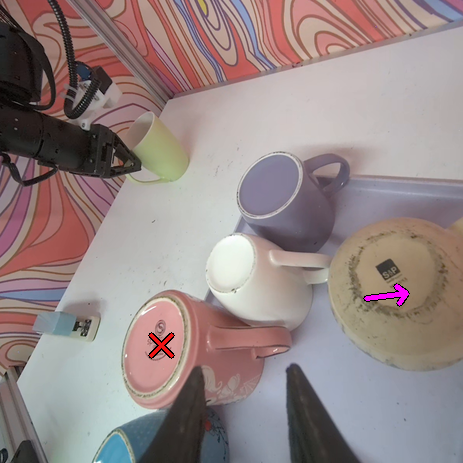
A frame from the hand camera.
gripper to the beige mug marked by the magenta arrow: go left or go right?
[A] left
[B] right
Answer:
B
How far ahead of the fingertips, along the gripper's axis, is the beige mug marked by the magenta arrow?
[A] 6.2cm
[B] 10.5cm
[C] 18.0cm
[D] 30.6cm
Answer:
A
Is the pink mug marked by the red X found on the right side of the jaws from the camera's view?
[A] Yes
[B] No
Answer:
B
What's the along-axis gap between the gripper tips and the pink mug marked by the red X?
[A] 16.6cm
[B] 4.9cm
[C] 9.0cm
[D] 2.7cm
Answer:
C
